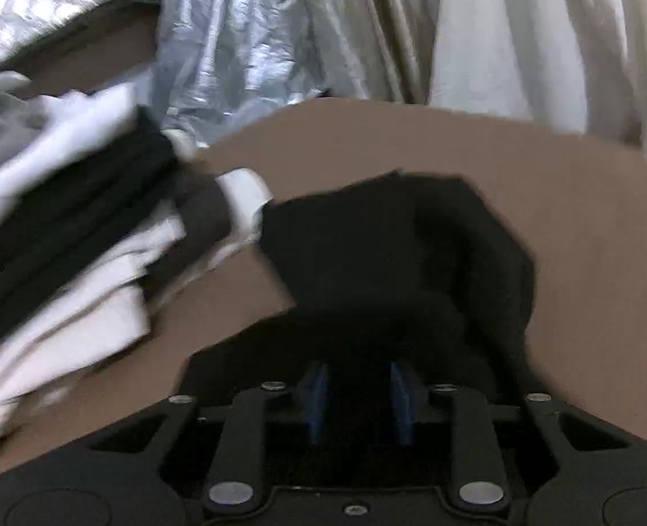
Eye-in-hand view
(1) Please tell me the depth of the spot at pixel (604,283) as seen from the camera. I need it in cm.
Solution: around 23.9 centimetres
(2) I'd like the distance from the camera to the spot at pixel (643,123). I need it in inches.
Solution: around 15.9 inches
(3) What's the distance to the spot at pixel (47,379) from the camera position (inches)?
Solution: around 10.2 inches
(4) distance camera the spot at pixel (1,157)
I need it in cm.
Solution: around 21.0 centimetres
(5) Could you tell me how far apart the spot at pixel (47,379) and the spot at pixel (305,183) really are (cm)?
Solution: around 31.4 centimetres
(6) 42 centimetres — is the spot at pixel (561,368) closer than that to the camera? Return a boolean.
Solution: true
